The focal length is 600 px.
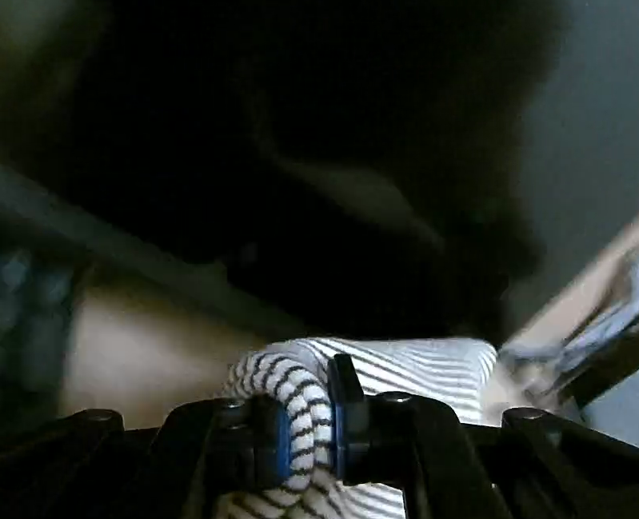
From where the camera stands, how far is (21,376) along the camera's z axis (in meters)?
0.181

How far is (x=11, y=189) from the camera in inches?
7.19

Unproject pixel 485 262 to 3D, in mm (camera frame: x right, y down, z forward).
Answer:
(72, 2, 255)

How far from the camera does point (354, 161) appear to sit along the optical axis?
0.660 feet

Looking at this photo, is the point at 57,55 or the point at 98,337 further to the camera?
the point at 98,337

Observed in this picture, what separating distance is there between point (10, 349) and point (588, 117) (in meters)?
0.219

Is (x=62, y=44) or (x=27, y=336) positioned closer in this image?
(x=62, y=44)

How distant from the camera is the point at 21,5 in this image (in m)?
0.140

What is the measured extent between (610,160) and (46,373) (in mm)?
228

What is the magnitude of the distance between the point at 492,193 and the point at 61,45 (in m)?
0.161

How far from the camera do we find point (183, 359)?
0.848 ft

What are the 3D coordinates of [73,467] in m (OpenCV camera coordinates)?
(-0.035, 0.030, 0.077)

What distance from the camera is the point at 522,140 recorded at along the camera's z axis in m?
0.205

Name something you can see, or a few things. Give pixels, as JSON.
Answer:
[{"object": "striped sweater", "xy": [305, 431]}]

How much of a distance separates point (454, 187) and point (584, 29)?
76mm

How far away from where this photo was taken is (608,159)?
8.59 inches

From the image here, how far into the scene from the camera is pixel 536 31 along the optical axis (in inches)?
6.79

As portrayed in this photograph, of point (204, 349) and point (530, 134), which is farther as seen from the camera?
point (204, 349)
